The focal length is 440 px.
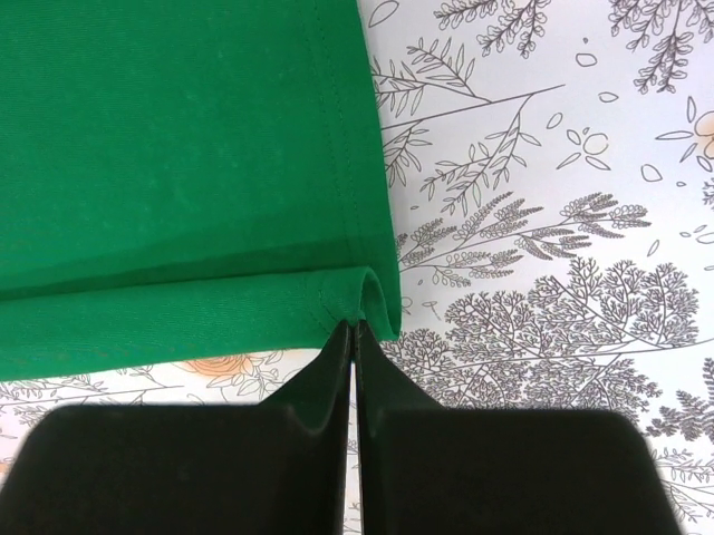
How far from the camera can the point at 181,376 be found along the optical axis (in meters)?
0.237

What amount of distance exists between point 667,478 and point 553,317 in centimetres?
13.1

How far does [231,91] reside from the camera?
16.1 centimetres

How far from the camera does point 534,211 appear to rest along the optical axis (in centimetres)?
17.1

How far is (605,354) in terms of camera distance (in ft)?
0.659

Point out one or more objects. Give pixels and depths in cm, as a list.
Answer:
- folded hem [368,292]: 17.2 cm

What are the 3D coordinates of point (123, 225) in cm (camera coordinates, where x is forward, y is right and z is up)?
(19.3, -10.4, 2.1)

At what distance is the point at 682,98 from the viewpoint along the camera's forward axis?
5.76 inches

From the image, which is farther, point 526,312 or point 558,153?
point 526,312

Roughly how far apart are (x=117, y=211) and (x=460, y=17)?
0.515ft

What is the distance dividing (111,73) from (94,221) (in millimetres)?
65

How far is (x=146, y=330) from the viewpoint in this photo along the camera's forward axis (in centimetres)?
17.9

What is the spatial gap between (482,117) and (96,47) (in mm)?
143

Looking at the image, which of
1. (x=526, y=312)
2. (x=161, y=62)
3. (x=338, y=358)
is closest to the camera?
(x=338, y=358)

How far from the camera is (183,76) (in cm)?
16.0

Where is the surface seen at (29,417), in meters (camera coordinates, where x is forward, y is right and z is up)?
(0.270, -0.205, -0.091)

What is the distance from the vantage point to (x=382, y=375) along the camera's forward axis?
95mm

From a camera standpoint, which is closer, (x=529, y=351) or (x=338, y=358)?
(x=338, y=358)
